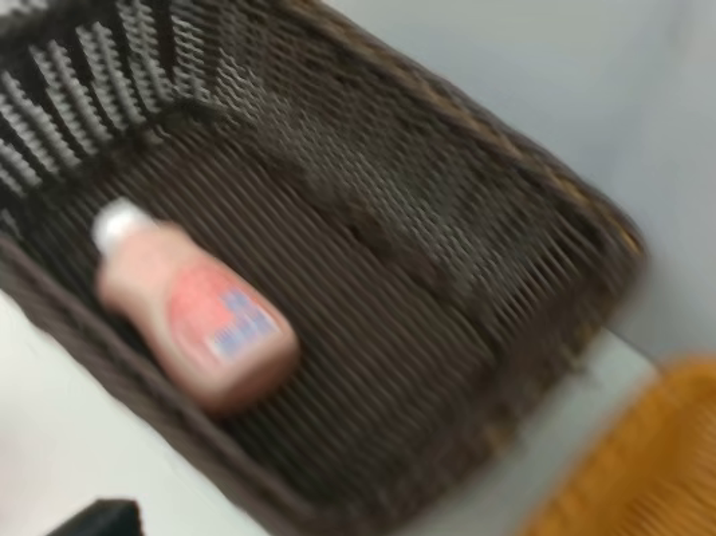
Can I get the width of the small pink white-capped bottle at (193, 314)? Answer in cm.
5.1 cm
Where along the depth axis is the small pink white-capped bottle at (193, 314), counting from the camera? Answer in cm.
37.3 cm.
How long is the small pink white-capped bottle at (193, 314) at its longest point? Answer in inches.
About 4.9 in.
